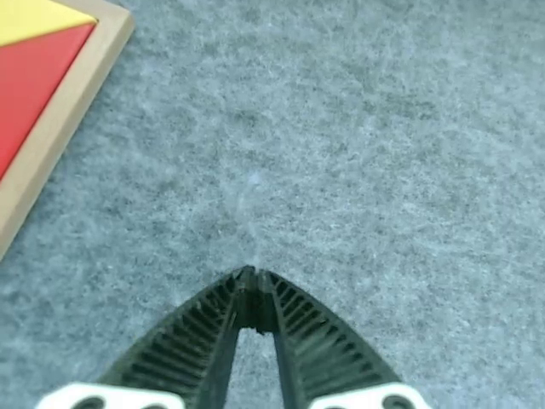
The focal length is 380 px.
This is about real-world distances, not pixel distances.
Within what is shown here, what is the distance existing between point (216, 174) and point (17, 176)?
70 mm

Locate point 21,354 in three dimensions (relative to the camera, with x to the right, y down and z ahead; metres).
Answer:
(-0.088, 0.050, 0.129)

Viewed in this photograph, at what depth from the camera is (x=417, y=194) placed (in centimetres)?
16.7

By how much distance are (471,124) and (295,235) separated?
101 millimetres

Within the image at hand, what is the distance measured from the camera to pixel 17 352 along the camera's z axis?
0.129m

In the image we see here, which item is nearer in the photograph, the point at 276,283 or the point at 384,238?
the point at 276,283

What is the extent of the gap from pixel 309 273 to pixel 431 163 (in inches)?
2.96

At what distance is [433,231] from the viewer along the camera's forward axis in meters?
0.164

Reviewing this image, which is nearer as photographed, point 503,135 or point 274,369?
point 274,369

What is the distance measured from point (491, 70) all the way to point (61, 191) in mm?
203

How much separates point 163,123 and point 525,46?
18.7 cm

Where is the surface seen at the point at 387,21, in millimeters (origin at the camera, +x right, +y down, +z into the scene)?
(51, -90, 189)

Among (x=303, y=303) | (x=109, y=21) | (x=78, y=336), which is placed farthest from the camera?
(x=109, y=21)

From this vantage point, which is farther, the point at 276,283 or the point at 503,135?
the point at 503,135

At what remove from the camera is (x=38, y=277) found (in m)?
0.137

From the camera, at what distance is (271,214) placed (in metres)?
0.155

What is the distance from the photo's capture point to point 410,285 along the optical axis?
156 mm

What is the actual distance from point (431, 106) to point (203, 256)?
0.124 metres

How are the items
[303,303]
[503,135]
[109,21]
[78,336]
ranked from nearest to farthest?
[303,303], [78,336], [109,21], [503,135]

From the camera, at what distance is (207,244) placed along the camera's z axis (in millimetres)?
148

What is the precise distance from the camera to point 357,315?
0.492 feet

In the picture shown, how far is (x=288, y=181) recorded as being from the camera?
0.160 metres

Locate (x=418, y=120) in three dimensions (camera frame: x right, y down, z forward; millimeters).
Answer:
(63, -39, 177)
